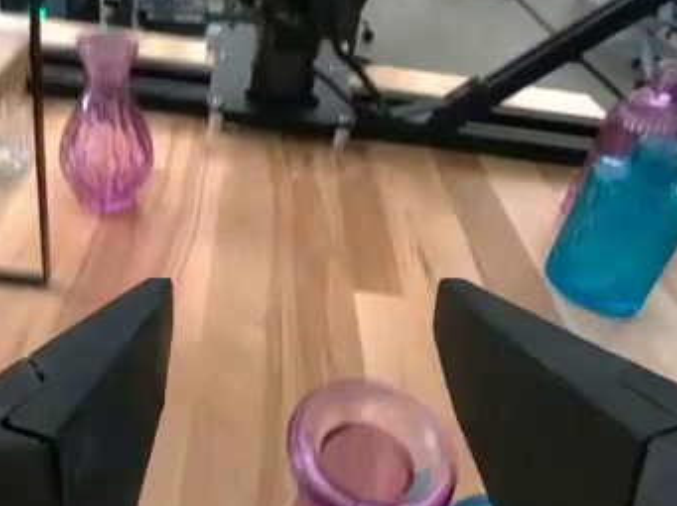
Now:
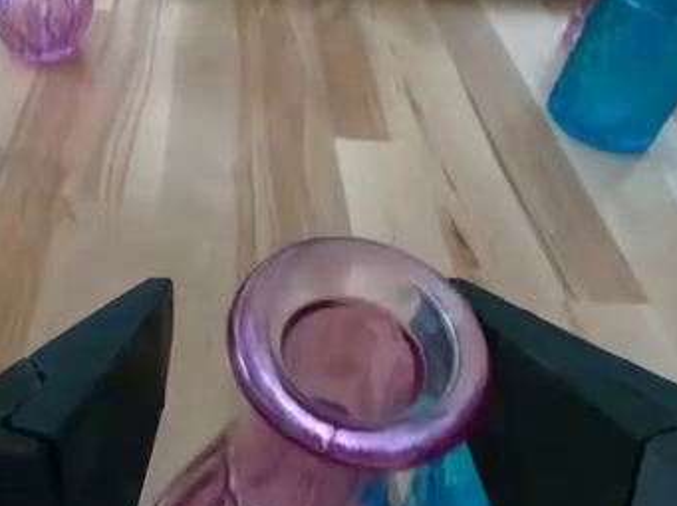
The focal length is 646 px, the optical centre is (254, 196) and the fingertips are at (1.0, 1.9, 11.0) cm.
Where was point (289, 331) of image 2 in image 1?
[325, 444]
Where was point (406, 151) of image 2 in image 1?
[416, 308]
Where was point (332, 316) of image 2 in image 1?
[353, 436]
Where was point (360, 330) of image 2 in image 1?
[372, 446]
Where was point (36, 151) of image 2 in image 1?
[96, 289]
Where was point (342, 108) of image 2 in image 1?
[361, 265]
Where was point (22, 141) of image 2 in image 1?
[85, 280]
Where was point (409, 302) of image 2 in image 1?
[408, 428]
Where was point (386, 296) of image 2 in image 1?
[392, 422]
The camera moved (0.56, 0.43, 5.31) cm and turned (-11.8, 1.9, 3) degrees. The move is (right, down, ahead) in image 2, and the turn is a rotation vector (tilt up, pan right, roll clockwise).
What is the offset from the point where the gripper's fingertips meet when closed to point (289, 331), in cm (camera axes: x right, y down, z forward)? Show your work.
Same point in image 1: (325, 444)
Lens distortion: small, but the point shifts too little to triangulate reliably
Depth by eye ≈ 8.7 cm
Right of the camera = (x - centre x) * depth / focal length = (289 - 254) * 8.7 / 646 = 0.5 cm
Down from the camera = (y - centre y) * depth / focal length = (331 - 196) * 8.7 / 646 = 1.8 cm
From the fingertips = (right, down, depth) - fingertips = (0.5, 1.8, 8.7) - (1.0, 1.9, 11.0) = (-0.5, -0.1, -2.3) cm
Between the fingers? yes
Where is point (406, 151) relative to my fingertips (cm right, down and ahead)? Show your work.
Same point in image 1: (416, 308)
Lens distortion: small, but the point shifts too little to triangulate reliably
Depth by eye ≈ 34.4 cm
Right of the camera = (x - centre x) * depth / focal length = (406 - 254) * 34.4 / 646 = 8.1 cm
Down from the camera = (y - centre y) * depth / focal length = (151 - 196) * 34.4 / 646 = -2.4 cm
From the fingertips = (right, down, depth) - fingertips = (8.1, -2.4, 34.4) - (1.0, 1.9, 11.0) = (7.1, -4.3, 23.4) cm
Between the fingers? no
